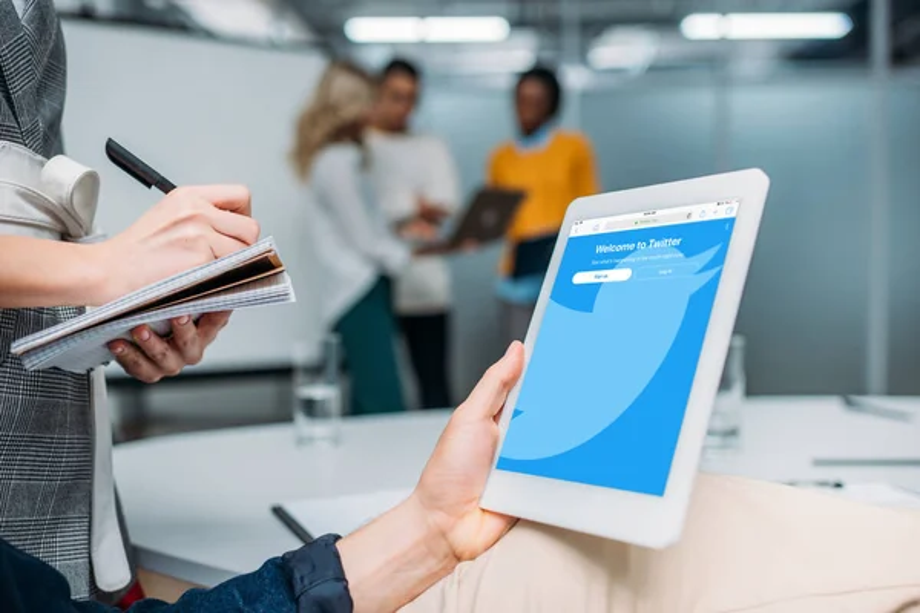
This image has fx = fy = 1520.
Input: What would a ruler say the glass of water at (729, 400) is, lengthwise?
A. 0.261 meters B. 0.121 meters C. 0.056 meters D. 0.026 meters
Output: B
Input: Which is bigger in real life, the tablet at (627, 357) or the notebook at (158, 308)?
A. the tablet B. the notebook
Output: A
Input: What distance is the glass of water at (729, 400) from the camera at?
A. 1.629 meters B. 0.918 meters
Output: A
Input: Camera distance of the notebook at (158, 308)?
A. 1.033 meters B. 0.289 meters C. 0.546 meters
Output: A
